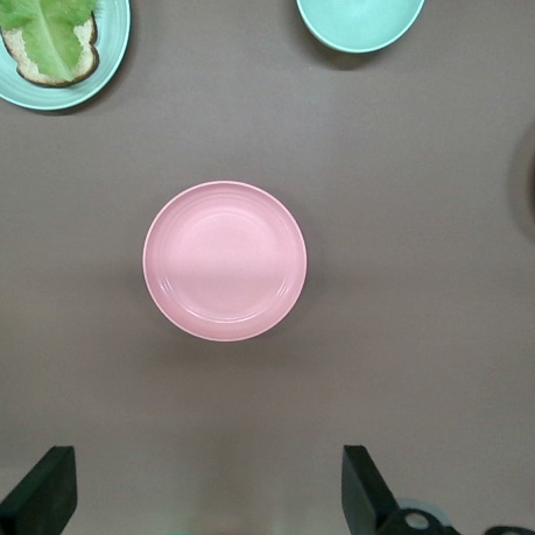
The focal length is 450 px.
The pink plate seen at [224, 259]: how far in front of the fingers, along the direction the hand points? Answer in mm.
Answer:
410 mm.
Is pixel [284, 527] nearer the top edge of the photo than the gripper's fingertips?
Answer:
No.
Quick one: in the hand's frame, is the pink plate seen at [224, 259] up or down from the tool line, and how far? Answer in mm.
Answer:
58 mm up.
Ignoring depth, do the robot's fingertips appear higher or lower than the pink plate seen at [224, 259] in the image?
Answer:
Lower.
